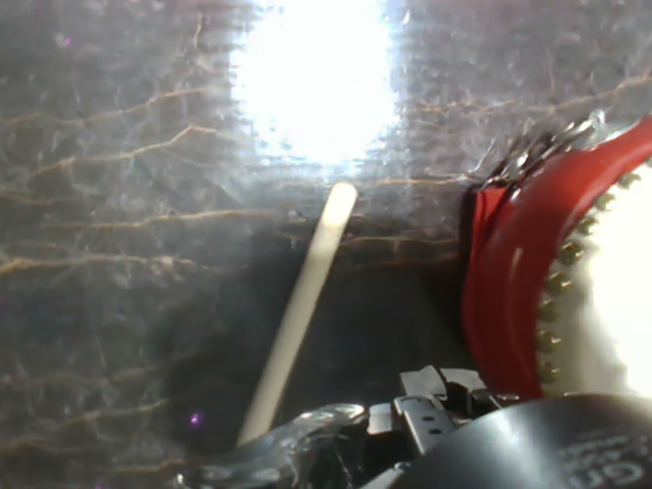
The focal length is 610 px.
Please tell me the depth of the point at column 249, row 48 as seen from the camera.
Depth: 33.1 cm.
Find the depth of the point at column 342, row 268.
Its depth is about 35.2 cm.
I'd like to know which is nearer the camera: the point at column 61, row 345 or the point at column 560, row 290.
It's the point at column 560, row 290.
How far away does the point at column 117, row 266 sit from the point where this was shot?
34.7 cm from the camera.
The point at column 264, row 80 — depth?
Estimated at 33.4 cm.
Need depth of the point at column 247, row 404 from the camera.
It's about 36.3 cm away.
